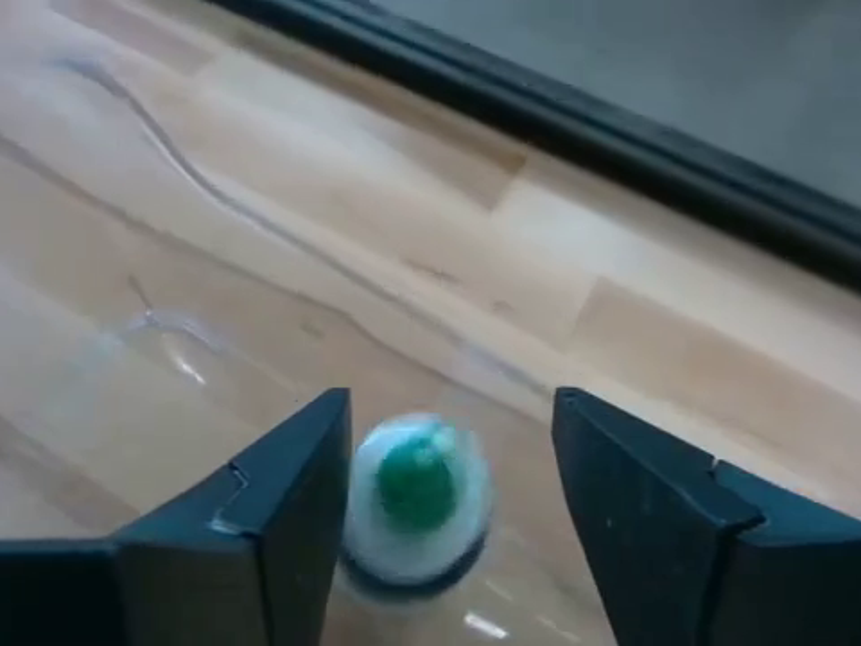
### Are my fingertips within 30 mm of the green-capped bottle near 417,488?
yes

